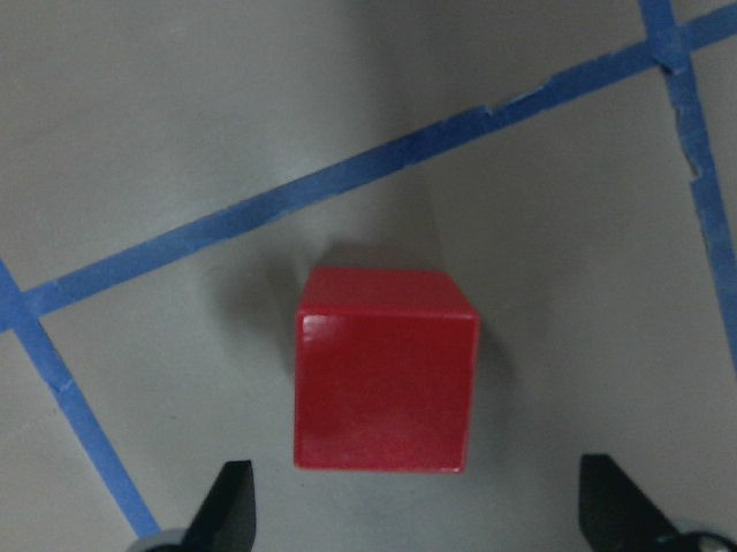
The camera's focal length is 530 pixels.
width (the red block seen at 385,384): 0.05 m.
